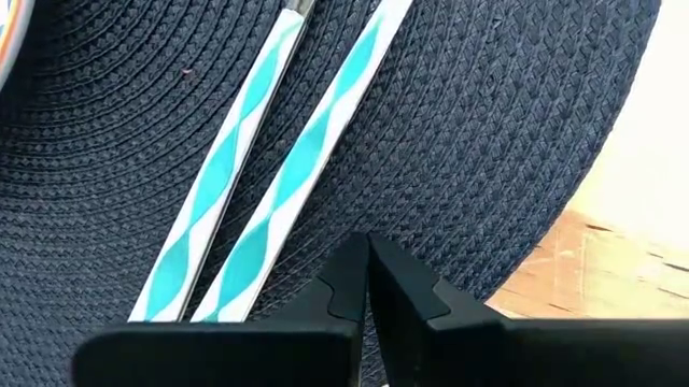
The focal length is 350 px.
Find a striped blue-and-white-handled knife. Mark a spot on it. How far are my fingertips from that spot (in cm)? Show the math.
Where the fingertips would meet: pixel (375, 253), depth ≈ 10.9 cm
Striped blue-and-white-handled knife: pixel (164, 297), depth ≈ 11.5 cm
Forward = object depth − fingertip depth = 11.5 − 10.9 = 0.6 cm
Right of the fingertips ≈ -6.9 cm
Down from the fingertips ≈ 1.6 cm
Straight-line distance = √(forward² + right² + down²) = √(0.6² + (-6.9)² + 1.6²) = 7.1 cm
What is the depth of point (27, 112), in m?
0.119
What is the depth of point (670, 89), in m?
0.096
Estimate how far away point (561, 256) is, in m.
0.103
